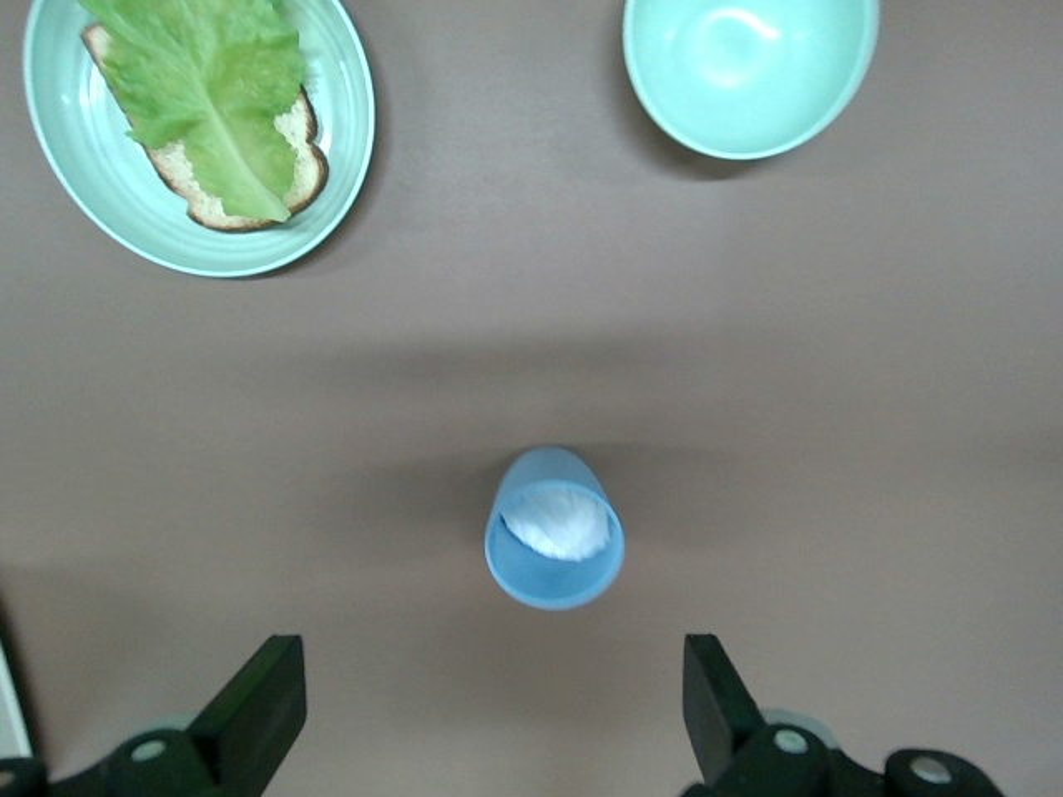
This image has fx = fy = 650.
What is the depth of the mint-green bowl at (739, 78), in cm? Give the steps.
Actual size ≈ 12.6 cm
Edges: (631, 79), (861, 79)
Size in the image = 861 - 631 = 230 px
Depth = focal length * actual size / size in the image = 650 * 12.6 / 230 = 35.6 cm
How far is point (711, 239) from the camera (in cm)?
42.9
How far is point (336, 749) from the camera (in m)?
0.523
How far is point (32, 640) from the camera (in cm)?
49.1
